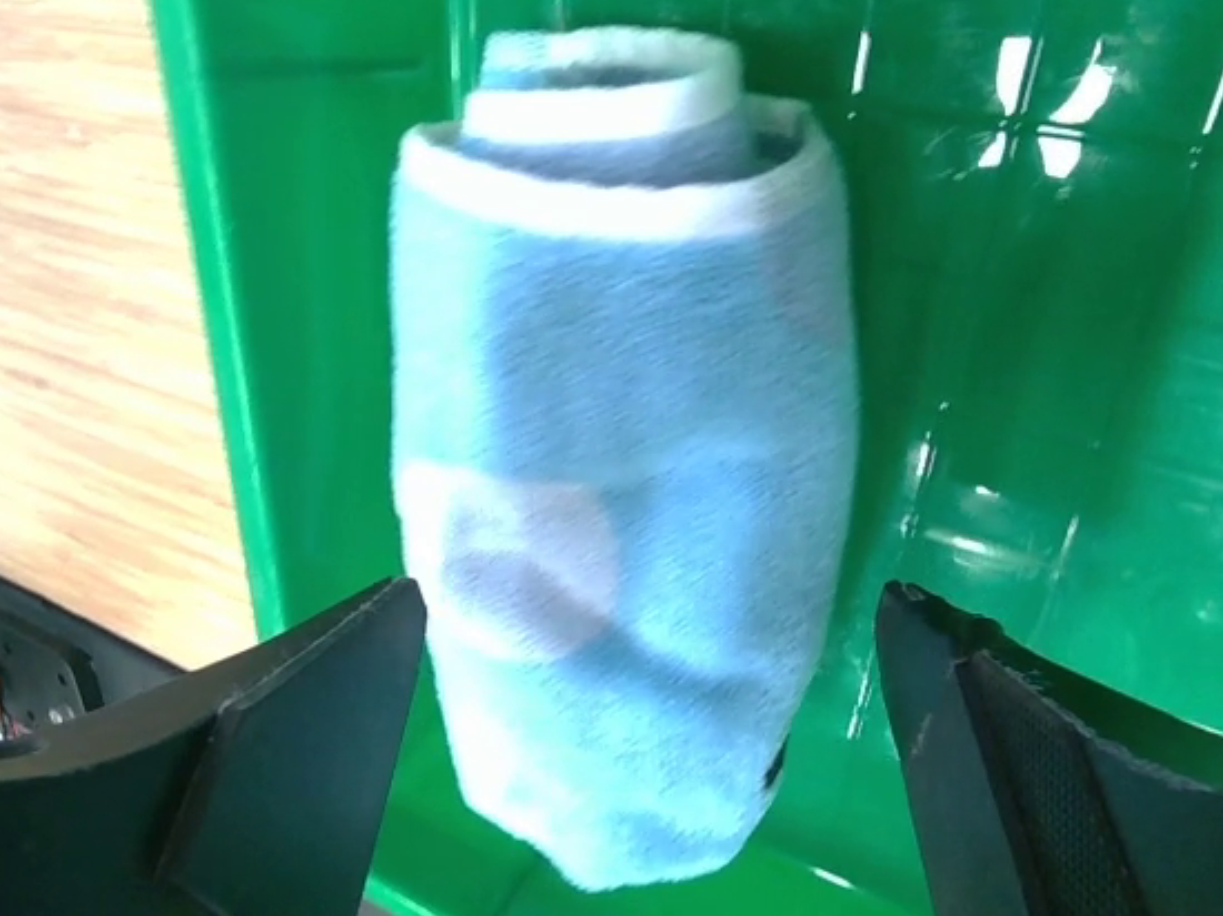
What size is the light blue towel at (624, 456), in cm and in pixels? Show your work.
True size ≈ 15.8 cm
Opposite edges: (620, 29), (629, 883)
Apparent size = sqrt((629 - 620)^2 + (883 - 29)^2) = 854 px
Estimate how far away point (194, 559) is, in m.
0.32
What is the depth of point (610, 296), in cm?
12.7
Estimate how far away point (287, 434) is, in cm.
17.7
